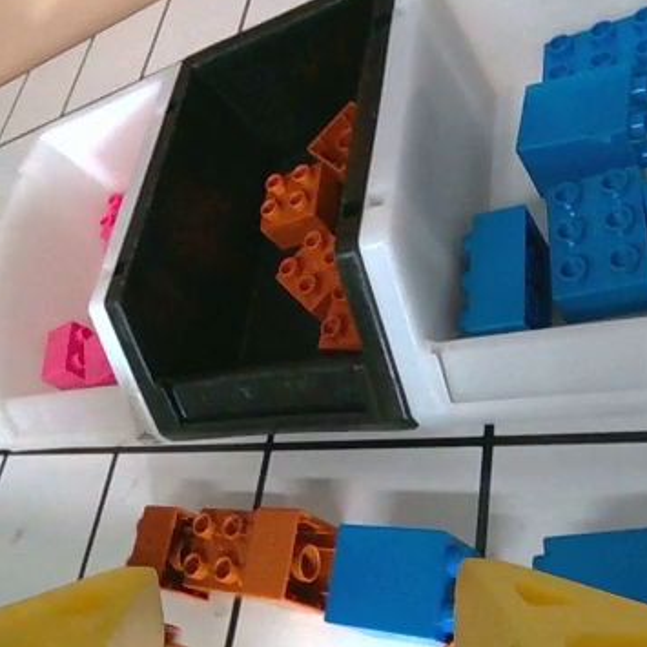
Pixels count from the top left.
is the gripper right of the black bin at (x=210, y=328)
Yes.
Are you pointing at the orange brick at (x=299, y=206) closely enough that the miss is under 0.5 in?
No.
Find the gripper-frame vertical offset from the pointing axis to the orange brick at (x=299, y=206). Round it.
Go 2 cm down.
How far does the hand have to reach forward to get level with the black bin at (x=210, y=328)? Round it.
The black bin at (x=210, y=328) is 23 cm ahead.
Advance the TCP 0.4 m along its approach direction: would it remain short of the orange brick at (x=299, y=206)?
No.
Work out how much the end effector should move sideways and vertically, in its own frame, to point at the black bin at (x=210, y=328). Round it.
Move the gripper 4 cm left and 7 cm down.
